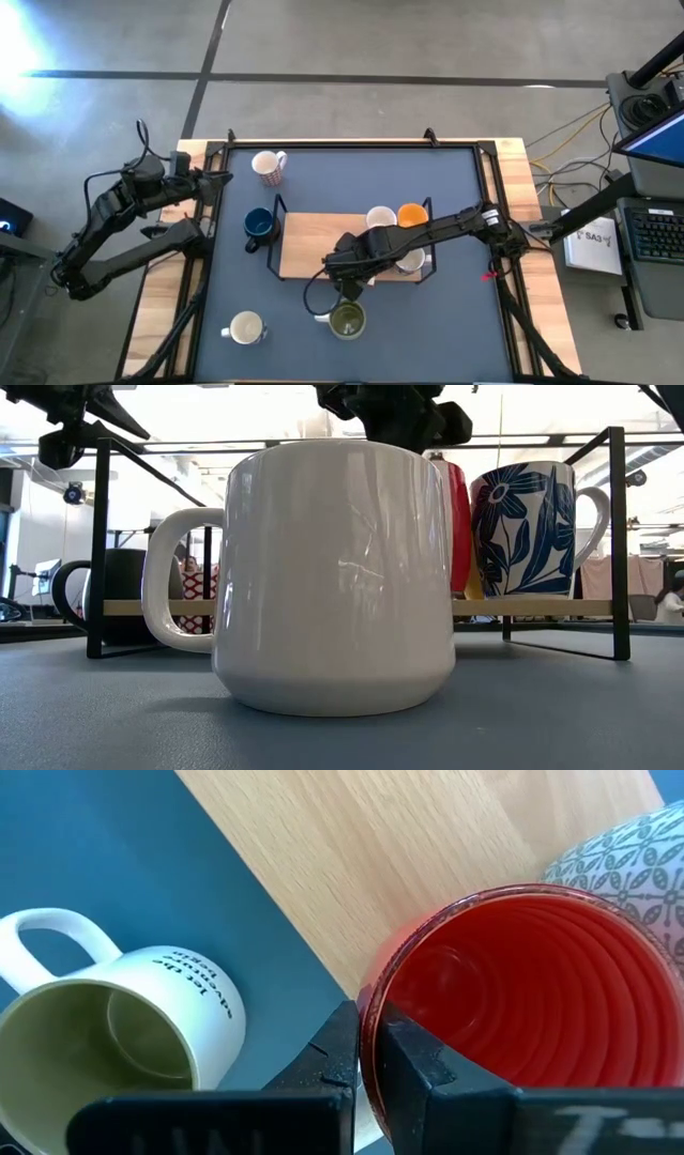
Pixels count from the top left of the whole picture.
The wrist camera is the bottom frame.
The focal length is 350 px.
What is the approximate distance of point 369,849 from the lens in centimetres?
18.2

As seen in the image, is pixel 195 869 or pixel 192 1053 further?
pixel 195 869

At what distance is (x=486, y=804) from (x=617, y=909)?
0.112m

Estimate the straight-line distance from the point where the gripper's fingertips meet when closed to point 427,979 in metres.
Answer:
0.058

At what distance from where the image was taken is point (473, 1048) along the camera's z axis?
14.7cm

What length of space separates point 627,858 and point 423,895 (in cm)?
8.7

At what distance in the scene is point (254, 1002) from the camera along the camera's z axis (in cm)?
24.5

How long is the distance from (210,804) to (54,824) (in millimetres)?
127

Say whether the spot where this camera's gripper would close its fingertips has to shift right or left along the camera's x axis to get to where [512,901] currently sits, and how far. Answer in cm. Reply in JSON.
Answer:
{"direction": "right", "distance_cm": 3.9}

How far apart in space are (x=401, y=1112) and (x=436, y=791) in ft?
0.533

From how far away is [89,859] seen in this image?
8.85 inches

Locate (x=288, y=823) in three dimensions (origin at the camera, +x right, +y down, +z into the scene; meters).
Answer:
(-0.028, -0.073, 0.179)

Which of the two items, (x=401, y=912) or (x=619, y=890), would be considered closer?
(x=619, y=890)

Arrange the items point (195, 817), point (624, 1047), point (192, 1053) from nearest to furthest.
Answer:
point (624, 1047) < point (192, 1053) < point (195, 817)

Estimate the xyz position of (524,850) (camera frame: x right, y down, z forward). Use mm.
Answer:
(99, -61, 186)

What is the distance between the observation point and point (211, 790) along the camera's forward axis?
0.175 m

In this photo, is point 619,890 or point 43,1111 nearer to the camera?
point 619,890

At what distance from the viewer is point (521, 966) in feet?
0.434

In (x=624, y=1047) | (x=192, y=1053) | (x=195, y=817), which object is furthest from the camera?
(x=195, y=817)

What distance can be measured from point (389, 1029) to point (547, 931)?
69 millimetres

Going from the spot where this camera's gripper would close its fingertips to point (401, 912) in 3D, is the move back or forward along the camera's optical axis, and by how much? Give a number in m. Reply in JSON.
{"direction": "forward", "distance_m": 0.081}

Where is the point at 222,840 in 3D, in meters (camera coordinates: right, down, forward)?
(-0.077, -0.079, 0.221)

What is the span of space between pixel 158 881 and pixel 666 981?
0.841 ft

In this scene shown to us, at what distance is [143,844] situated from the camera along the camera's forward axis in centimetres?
22.3

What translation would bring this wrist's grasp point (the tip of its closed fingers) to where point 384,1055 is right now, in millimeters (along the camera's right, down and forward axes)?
(0, 5, -21)

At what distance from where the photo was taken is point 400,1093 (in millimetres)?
76

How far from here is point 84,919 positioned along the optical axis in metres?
0.207
